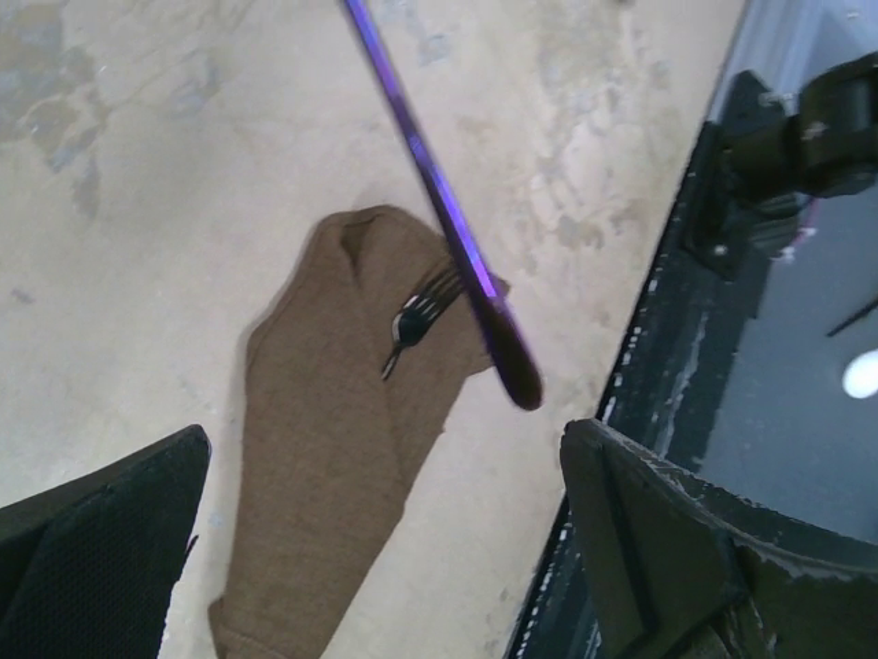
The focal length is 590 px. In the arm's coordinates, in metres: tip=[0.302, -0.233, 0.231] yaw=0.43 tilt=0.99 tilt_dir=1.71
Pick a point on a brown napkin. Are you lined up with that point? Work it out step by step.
Brown napkin: pixel (345, 429)
Spot straight below the gripper: (264, 411)
Error right in the picture ≈ 0.043 m
Error up in the picture ≈ -0.010 m
Picture right, in the arm's axes = (cos(yaw), sin(yaw)) = (cos(0.43), sin(0.43)) = (0.909, 0.417)
Picture up, in the arm's axes = (-sin(yaw), cos(yaw)) = (-0.417, 0.909)
Move = error right × picture right + error up × picture up = 0.043 × (0.909, 0.417) + (-0.010) × (-0.417, 0.909) = (0.043, 0.009) m
New position = tip + move = (0.302, -0.233) + (0.043, 0.009) = (0.345, -0.224) m
Length of the move = √(0.043² + 0.009²) = 0.044 m
Lined up (within 0.02 m)? 0.044 ≥ 0.02, so no
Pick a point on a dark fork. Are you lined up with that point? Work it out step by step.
Dark fork: pixel (442, 287)
Spot straight below the gripper: (264, 411)
Error right in the picture ≈ 0.105 m
Error up in the picture ≈ 0.076 m
Picture right, in the arm's axes = (cos(yaw), sin(yaw)) = (cos(0.43), sin(0.43)) = (0.909, 0.417)
Picture up, in the arm's axes = (-sin(yaw), cos(yaw)) = (-0.417, 0.909)
Move = error right × picture right + error up × picture up = 0.105 × (0.909, 0.417) + 0.076 × (-0.417, 0.909) = (0.064, 0.113) m
New position = tip + move = (0.302, -0.233) + (0.064, 0.113) = (0.366, -0.120) m
Length of the move = √(0.064² + 0.113²) = 0.130 m
Lined up (within 0.02 m)? 0.130 ≥ 0.02, so no
